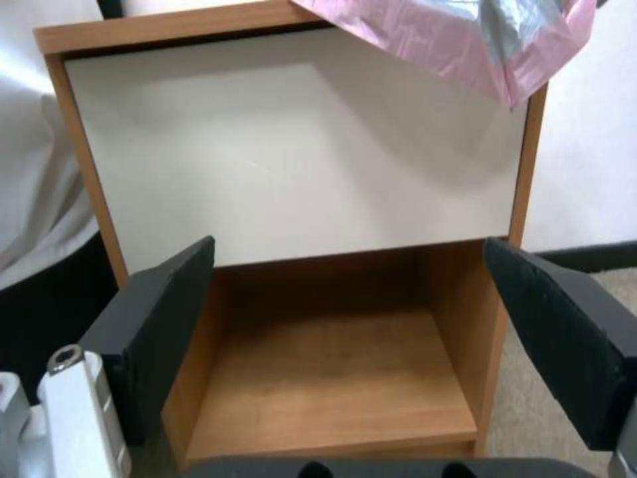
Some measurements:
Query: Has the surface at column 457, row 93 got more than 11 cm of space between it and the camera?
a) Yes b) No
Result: a
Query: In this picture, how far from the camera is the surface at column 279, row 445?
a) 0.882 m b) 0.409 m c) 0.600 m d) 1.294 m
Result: b
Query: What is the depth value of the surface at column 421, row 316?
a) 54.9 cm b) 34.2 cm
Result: a
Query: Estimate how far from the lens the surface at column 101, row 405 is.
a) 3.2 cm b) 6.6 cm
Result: b
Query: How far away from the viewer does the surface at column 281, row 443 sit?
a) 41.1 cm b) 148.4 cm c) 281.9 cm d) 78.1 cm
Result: a
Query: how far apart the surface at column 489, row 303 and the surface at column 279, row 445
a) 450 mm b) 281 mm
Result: b
